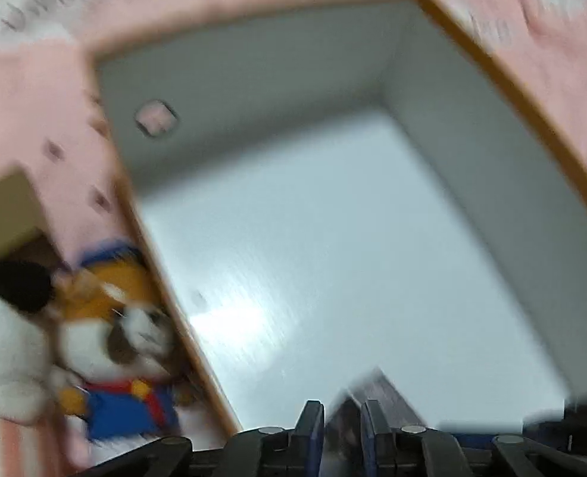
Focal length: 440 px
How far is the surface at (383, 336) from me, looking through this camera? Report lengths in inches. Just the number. 9.8
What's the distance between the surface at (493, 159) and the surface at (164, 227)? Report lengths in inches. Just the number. 8.1
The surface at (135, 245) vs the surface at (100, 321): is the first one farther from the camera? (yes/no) yes
